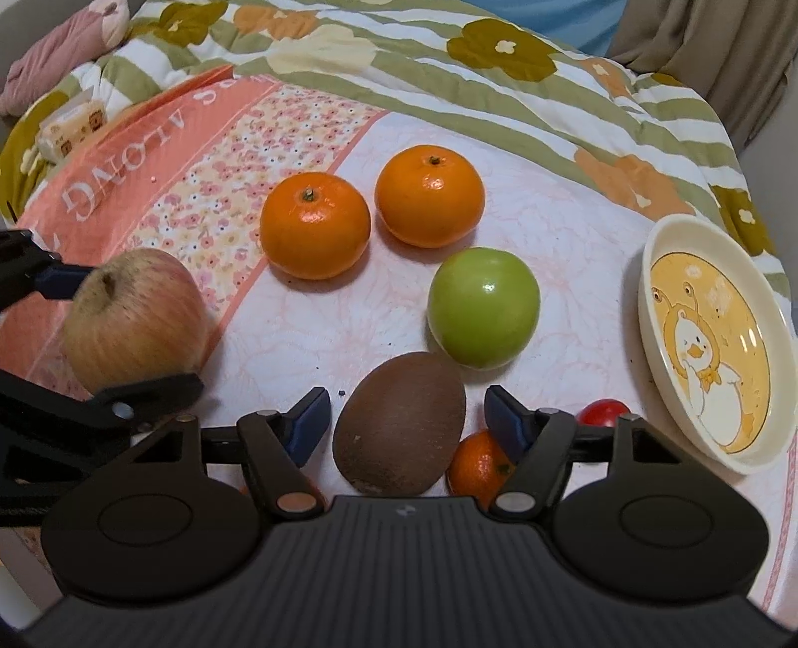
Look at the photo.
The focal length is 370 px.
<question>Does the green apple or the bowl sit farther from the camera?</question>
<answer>The bowl is further away.</answer>
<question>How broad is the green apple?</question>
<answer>49 millimeters wide.</answer>
